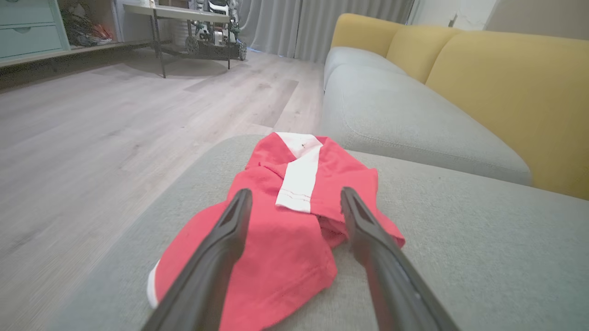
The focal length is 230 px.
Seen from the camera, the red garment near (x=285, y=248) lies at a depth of 17.8 centimetres.
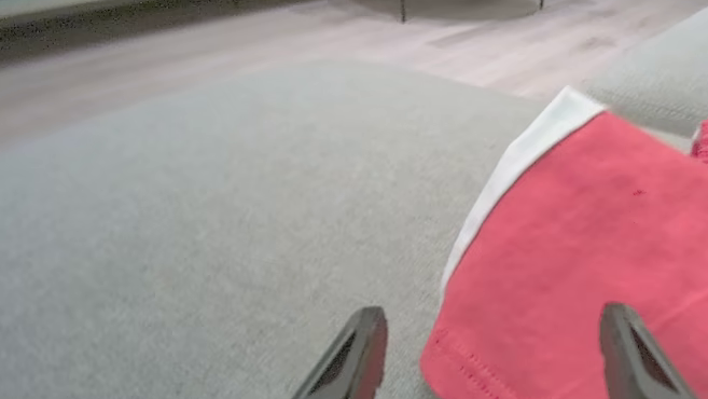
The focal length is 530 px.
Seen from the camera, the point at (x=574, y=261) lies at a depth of 16.0 centimetres.
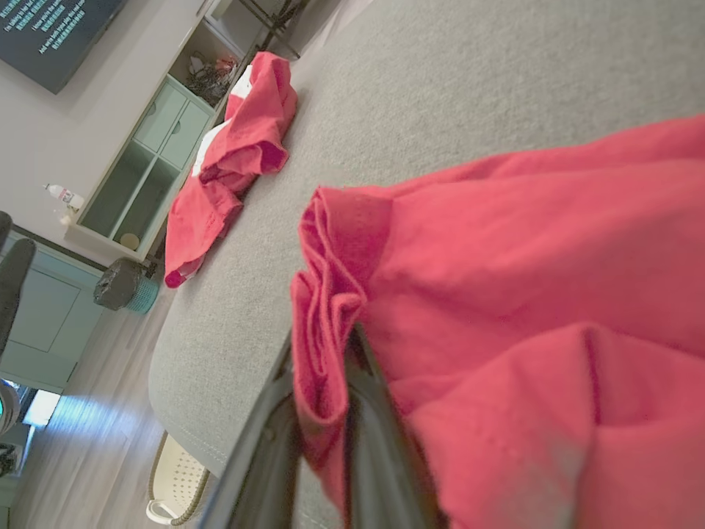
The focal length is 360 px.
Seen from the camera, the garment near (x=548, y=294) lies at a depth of 8.9 centimetres.
